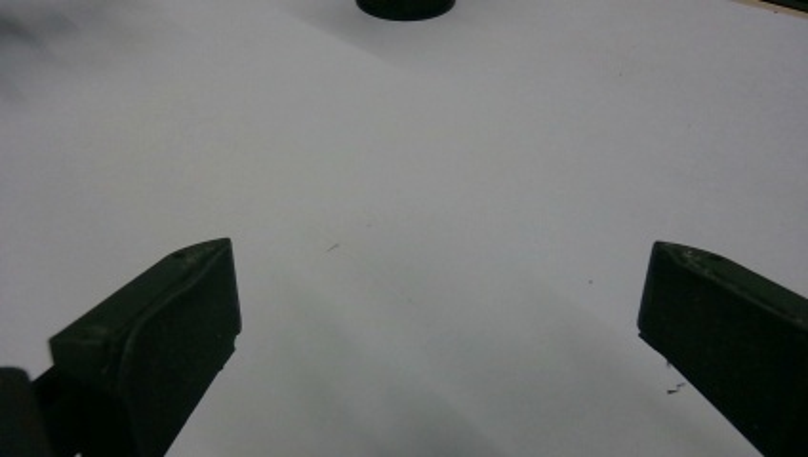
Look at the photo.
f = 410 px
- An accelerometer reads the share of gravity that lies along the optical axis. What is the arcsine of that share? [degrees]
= 51
